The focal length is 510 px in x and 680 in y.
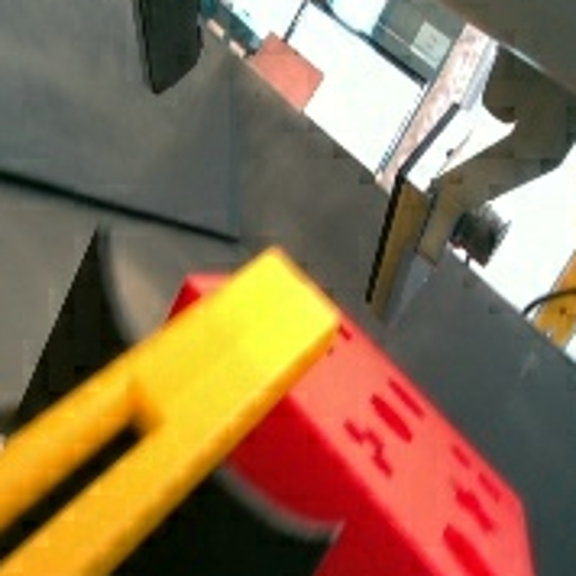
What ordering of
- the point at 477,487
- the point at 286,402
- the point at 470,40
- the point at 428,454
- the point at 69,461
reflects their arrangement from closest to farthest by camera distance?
the point at 69,461, the point at 286,402, the point at 428,454, the point at 477,487, the point at 470,40

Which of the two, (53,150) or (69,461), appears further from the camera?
(53,150)

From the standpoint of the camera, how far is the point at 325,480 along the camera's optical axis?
0.263 m

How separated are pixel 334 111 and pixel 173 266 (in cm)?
205.2

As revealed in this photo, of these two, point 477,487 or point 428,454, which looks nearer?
point 428,454

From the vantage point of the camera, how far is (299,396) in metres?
0.278

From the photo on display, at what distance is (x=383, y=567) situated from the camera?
0.253m

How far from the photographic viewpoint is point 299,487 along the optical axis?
0.879 feet

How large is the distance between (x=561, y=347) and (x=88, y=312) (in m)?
0.538

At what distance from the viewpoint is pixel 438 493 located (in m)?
0.318

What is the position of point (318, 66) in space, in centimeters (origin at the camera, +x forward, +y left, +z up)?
(242.8, -14.7, 80.5)

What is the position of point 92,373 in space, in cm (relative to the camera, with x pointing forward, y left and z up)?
(18.6, 7.4, -2.4)

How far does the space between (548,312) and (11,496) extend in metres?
0.578

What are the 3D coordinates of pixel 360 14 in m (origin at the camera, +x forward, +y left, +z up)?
(4.064, -0.585, 1.659)

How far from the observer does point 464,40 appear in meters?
0.619

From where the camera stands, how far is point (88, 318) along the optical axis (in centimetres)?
18.7

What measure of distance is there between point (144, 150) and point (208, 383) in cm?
35.6

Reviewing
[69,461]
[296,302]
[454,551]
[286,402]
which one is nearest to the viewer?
[69,461]

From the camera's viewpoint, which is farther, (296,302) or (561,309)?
(561,309)

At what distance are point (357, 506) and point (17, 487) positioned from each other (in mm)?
169

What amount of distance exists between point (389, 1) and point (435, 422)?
13.256 ft

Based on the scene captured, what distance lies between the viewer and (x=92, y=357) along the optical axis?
0.611 ft

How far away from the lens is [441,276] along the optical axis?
1.866 feet
